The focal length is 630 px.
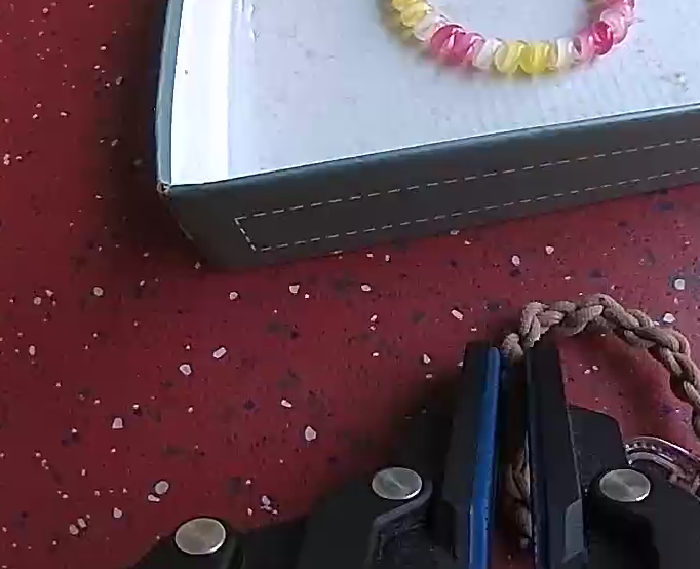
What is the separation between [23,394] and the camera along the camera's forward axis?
10.9cm

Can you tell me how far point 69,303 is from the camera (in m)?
0.118

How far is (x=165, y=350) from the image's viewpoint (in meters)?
0.111

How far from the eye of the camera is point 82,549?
0.096 metres

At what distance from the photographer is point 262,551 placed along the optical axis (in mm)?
74

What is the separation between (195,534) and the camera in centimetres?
7.3

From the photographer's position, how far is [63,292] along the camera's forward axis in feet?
0.391
